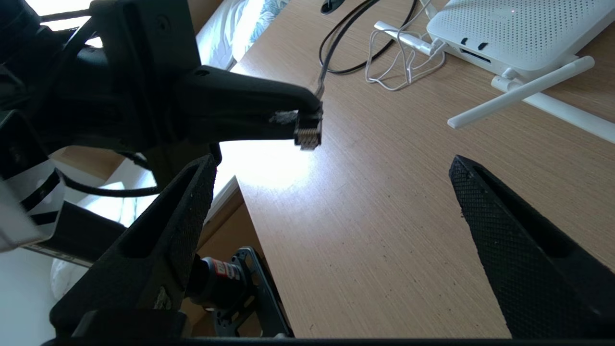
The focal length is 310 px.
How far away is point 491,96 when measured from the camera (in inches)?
14.72

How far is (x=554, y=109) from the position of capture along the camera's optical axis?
0.301 metres

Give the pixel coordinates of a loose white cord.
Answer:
(398,63)

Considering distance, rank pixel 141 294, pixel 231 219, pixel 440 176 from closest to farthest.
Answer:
1. pixel 141 294
2. pixel 440 176
3. pixel 231 219

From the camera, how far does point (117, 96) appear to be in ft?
0.564

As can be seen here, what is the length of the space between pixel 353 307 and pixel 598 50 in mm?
381

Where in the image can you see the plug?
(307, 135)

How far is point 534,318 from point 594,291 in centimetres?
1.6

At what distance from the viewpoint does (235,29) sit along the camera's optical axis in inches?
55.36

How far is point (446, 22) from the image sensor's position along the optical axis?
432 millimetres

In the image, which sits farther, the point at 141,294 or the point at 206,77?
the point at 206,77

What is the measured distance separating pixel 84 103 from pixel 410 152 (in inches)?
14.05

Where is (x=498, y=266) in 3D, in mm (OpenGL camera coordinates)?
(54, -26, -87)

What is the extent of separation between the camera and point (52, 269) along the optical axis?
1.563 metres

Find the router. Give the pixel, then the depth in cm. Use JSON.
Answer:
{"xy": [519, 29], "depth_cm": 35.2}

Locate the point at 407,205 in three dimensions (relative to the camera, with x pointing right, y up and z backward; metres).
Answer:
(0.124, -0.039, -0.382)

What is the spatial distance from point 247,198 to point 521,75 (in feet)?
1.610

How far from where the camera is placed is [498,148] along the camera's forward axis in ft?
1.117

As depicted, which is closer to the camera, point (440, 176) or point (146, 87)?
point (146, 87)

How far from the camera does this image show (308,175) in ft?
1.757
